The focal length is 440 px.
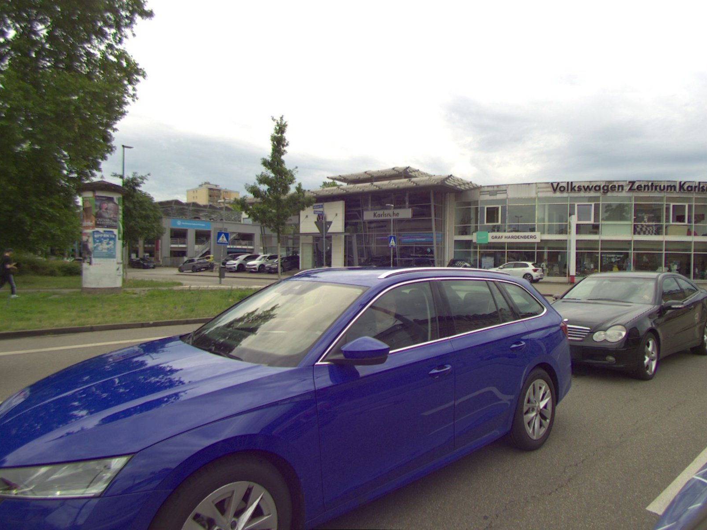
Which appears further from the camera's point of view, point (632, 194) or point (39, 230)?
point (632, 194)

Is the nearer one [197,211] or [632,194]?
[632,194]

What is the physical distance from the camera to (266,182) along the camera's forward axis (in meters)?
16.1

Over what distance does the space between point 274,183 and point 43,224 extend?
14105mm

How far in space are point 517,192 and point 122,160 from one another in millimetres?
28380

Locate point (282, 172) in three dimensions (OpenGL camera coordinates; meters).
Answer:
(-2.67, 3.36, -16.55)

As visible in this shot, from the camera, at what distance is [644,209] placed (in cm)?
3216

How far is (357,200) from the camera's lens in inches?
1630

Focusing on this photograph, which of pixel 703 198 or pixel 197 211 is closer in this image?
pixel 703 198

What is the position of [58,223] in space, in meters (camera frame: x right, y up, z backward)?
(-15.57, 2.11, -23.17)

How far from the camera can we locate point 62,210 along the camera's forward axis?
930 inches

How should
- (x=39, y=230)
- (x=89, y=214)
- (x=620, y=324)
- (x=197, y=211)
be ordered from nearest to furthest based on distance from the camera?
(x=620, y=324), (x=89, y=214), (x=39, y=230), (x=197, y=211)

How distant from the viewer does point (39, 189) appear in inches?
1058

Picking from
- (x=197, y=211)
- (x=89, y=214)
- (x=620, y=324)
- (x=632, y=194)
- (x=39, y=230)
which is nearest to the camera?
(x=620, y=324)

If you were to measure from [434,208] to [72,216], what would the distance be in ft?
82.2

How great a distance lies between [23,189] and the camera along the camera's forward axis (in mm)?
26017

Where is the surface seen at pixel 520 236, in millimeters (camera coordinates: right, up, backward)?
(12810, 2103, -33581)

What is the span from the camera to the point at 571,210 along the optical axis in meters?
37.0

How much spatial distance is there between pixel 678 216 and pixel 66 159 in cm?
4315

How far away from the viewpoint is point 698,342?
7.51 m

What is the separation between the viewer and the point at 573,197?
110 feet

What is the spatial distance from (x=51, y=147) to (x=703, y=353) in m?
23.3

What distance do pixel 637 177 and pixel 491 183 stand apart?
33.0 ft
